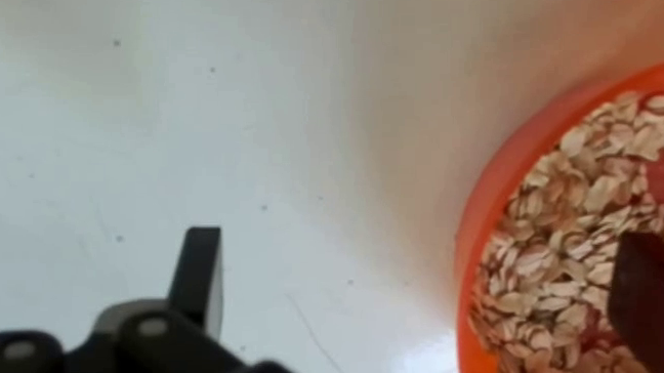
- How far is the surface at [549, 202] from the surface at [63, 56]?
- Approximately 13.3cm.
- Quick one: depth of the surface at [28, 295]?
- Depth: 20.7cm.
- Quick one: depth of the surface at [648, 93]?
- Roughly 19.7cm from the viewpoint.
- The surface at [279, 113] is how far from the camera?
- The depth is 20.0cm.
